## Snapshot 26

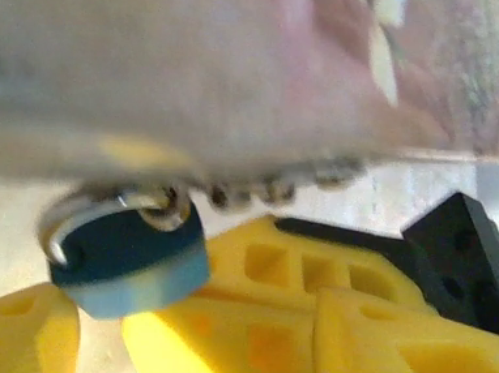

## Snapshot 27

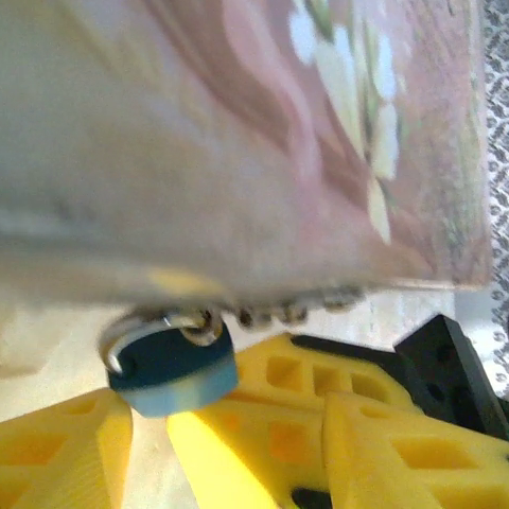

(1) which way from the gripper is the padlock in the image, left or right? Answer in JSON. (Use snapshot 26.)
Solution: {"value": "left"}
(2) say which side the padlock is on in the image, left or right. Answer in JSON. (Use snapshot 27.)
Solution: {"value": "left"}
